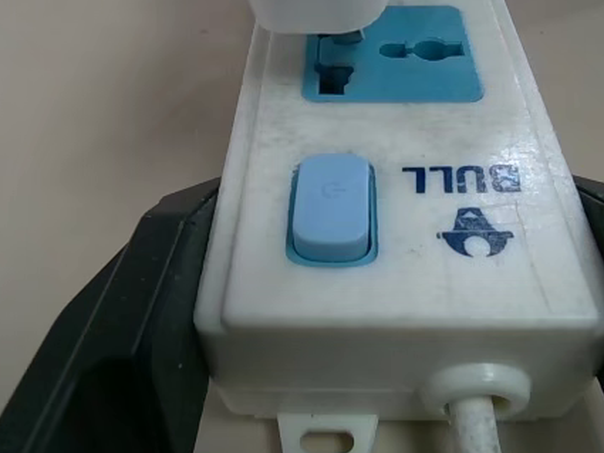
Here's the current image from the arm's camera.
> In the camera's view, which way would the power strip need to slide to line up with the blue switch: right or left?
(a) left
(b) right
(a) left
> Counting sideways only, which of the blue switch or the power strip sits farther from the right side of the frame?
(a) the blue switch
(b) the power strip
(a) the blue switch
